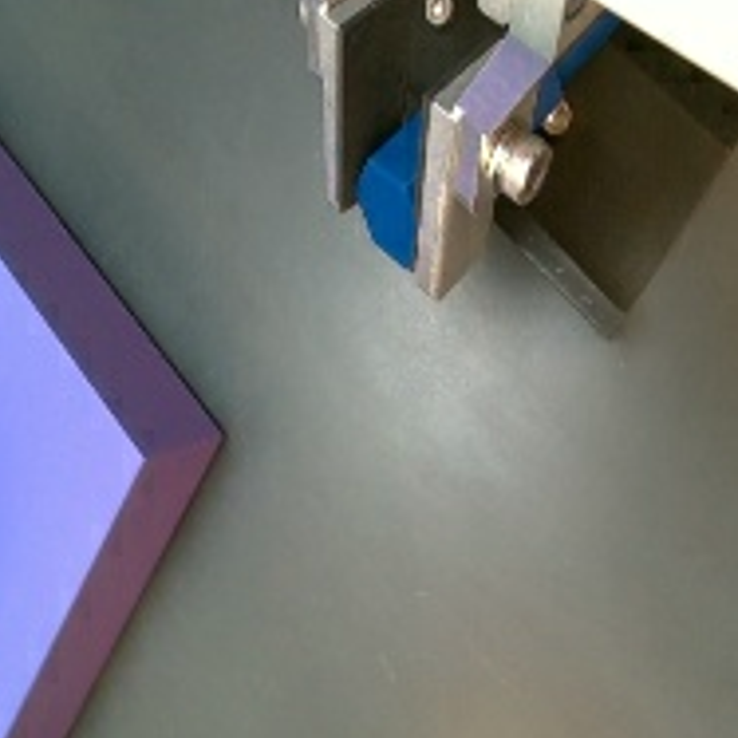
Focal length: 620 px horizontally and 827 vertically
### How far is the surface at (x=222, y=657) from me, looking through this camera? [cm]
26.3 centimetres

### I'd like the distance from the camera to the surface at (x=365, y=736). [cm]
24.2 centimetres

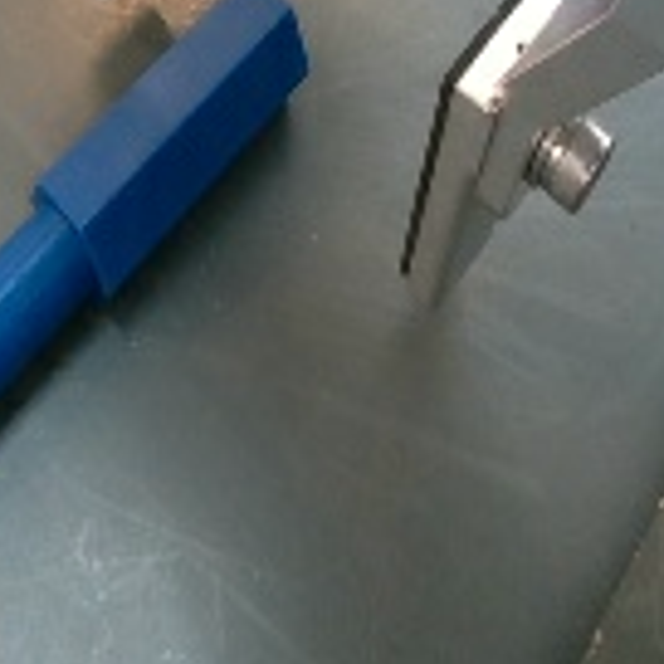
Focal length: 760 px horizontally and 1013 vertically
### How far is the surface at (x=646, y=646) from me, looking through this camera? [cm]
11.7 centimetres

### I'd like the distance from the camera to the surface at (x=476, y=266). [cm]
15.3 centimetres

